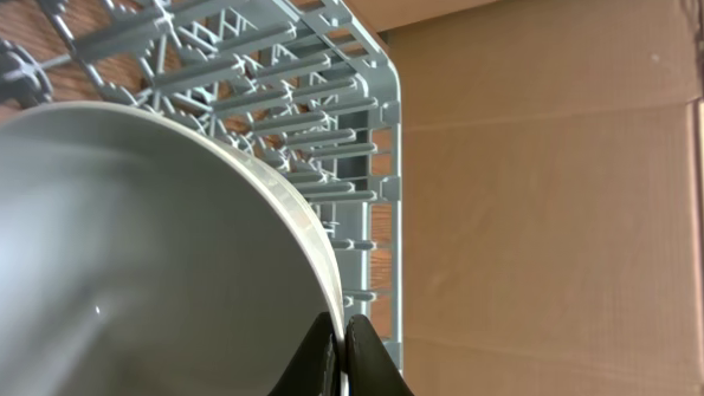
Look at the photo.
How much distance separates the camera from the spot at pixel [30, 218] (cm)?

roughly 11.3 centimeters

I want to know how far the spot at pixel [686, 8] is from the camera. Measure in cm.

roughly 53.2 centimeters

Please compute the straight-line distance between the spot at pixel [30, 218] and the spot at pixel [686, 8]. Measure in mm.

roughly 745 millimeters

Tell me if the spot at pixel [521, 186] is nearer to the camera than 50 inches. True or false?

true

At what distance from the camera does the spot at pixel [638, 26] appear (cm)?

roughly 55.3 centimeters

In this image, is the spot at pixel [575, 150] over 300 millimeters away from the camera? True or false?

true

